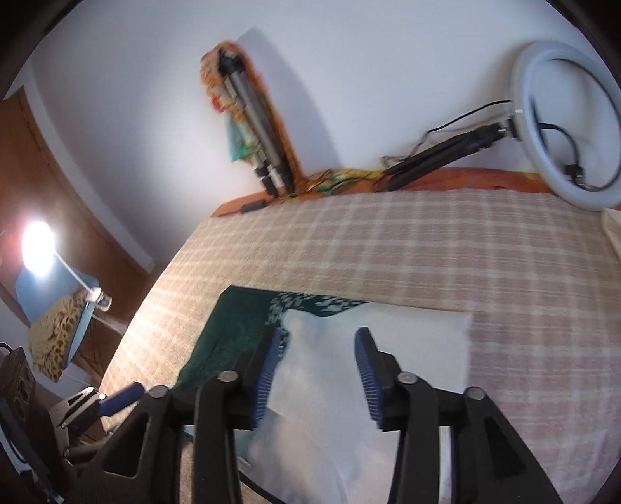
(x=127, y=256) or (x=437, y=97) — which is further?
(x=127, y=256)

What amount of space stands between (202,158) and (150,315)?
1.313 ft

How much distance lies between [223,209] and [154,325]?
32.8 cm

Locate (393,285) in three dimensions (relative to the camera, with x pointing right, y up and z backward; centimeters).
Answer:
(8.1, -2.1, -23.0)

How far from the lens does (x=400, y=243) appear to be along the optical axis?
0.265m

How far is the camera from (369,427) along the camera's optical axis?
13.8cm

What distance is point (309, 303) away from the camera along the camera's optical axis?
9.93 inches

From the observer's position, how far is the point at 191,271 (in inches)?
16.42

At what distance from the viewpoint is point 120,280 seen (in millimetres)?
1129

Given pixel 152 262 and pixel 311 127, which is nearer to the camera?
pixel 311 127

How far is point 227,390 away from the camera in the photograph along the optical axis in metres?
0.068

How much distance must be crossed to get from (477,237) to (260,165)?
0.378 meters

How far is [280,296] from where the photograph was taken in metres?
0.277

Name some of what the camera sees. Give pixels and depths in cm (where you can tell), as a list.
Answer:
- lit lamp [37,247]
- garment [388,345]: 18.4 cm

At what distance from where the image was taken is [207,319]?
0.952ft

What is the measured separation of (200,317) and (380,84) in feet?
1.442

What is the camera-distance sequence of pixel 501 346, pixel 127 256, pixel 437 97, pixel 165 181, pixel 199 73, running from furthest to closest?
1. pixel 127 256
2. pixel 165 181
3. pixel 199 73
4. pixel 437 97
5. pixel 501 346

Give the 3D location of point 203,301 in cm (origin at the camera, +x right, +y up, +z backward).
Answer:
(-16.5, -5.6, -33.6)
